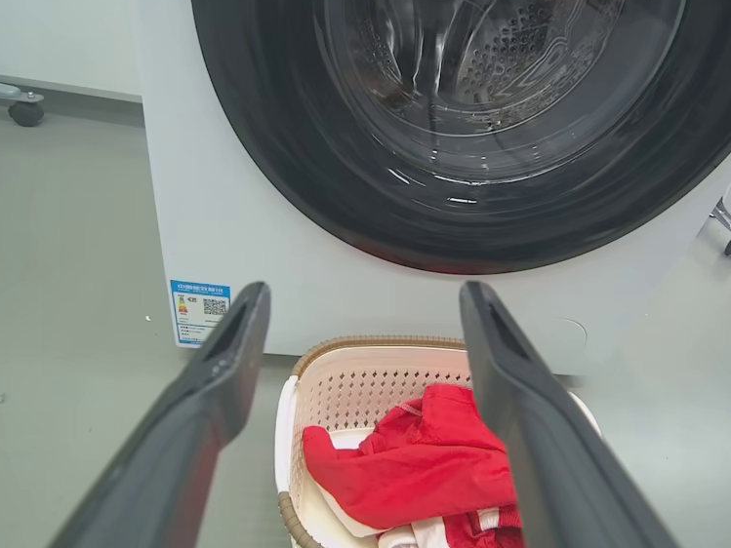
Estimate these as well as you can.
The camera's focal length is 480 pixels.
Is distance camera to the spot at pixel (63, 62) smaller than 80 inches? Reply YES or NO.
YES.
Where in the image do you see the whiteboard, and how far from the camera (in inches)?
Whiteboard not found.
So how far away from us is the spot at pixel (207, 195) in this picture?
19.3 inches.
